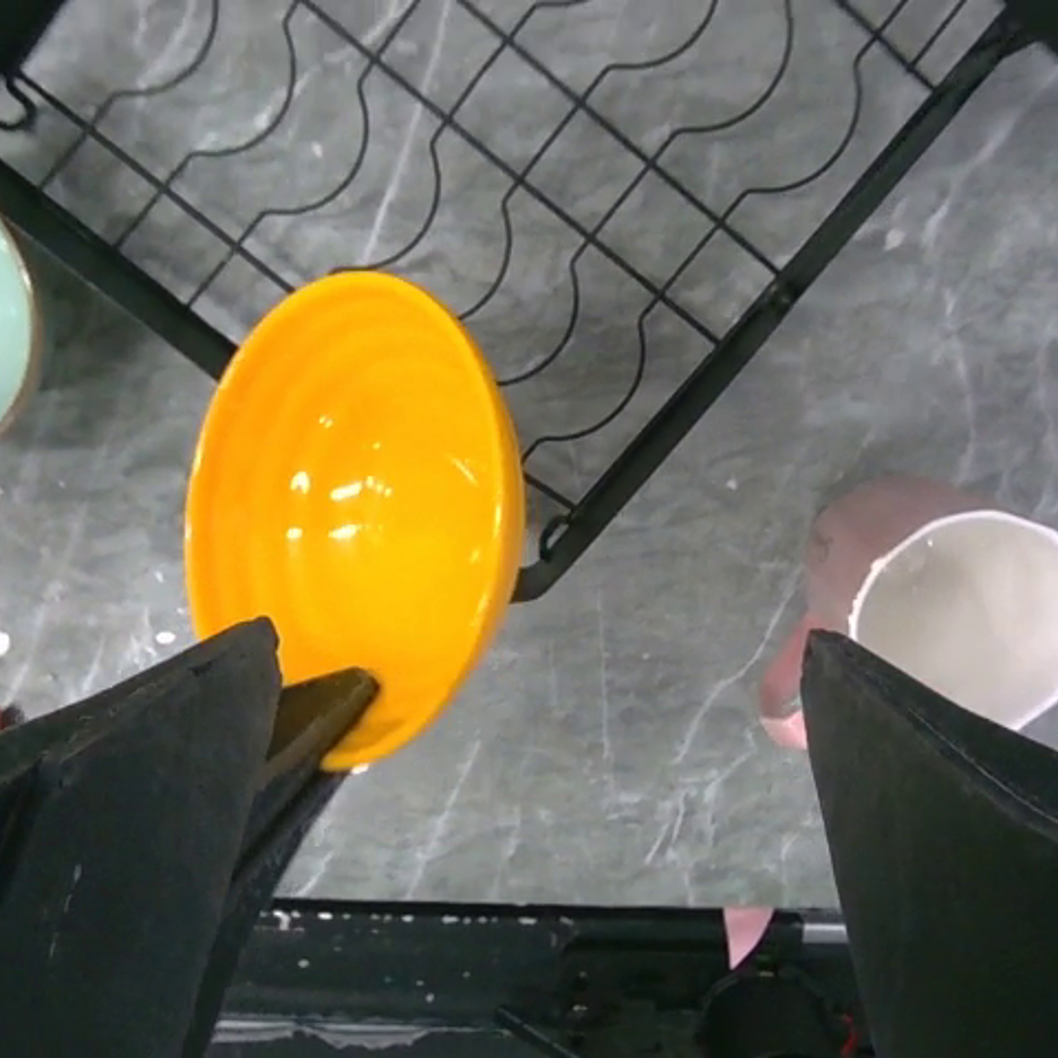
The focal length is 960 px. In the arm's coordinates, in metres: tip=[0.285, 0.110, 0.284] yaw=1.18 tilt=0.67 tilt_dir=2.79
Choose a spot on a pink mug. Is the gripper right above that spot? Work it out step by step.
Pink mug: pixel (946, 578)
Spot straight below the gripper: (580, 446)
Offset right in the image ≈ 0.152 m
Offset up in the image ≈ -0.051 m
Image right, in the arm's axes = (cos(yaw), sin(yaw)) = (cos(1.18), sin(1.18)) = (0.381, 0.925)
Image up, in the arm's axes = (-sin(yaw), cos(yaw)) = (-0.925, 0.381)
Move = offset right × image right + offset up × image up = 0.152 × (0.381, 0.925) + (-0.051) × (-0.925, 0.381) = (0.105, 0.121) m
New position = tip + move = (0.285, 0.110) + (0.105, 0.121) = (0.390, 0.231) m
Length of the move = √(0.105² + 0.121²) = 0.160 m
Lined up (within 0.02 m)? 0.160 ≥ 0.02, so no
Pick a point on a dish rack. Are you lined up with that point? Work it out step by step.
Dish rack: pixel (613, 181)
Spot straight below the gripper: (580, 446)
Offset right in the image ≈ 0.014 m
Offset up in the image ≈ 0.108 m
Image right, in the arm's axes = (cos(yaw), sin(yaw)) = (cos(1.18), sin(1.18)) = (0.381, 0.925)
Image up, in the arm's axes = (-sin(yaw), cos(yaw)) = (-0.925, 0.381)
Move = offset right × image right + offset up × image up = 0.014 × (0.381, 0.925) + 0.108 × (-0.925, 0.381) = (-0.095, 0.054) m
New position = tip + move = (0.285, 0.110) + (-0.095, 0.054) = (0.190, 0.164) m
Length of the move = √((-0.095)² + 0.054²) = 0.109 m
Lined up (within 0.02 m)? 0.109 ≥ 0.02, so no
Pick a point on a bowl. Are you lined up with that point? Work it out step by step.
Bowl: pixel (355, 523)
Spot straight below the gripper: (580, 446)
Offset right in the image ≈ -0.059 m
Offset up in the image ≈ -0.006 m
Image right, in the arm's axes = (cos(yaw), sin(yaw)) = (cos(1.18), sin(1.18)) = (0.381, 0.925)
Image up, in the arm's axes = (-sin(yaw), cos(yaw)) = (-0.925, 0.381)
Move = offset right × image right + offset up × image up = -0.059 × (0.381, 0.925) + (-0.006) × (-0.925, 0.381) = (-0.017, -0.057) m
New position = tip + move = (0.285, 0.110) + (-0.017, -0.057) = (0.268, 0.053) m
Length of the move = √((-0.017)² + (-0.057)²) = 0.059 m
Lined up (within 0.02 m)? 0.059 ≥ 0.02, so no
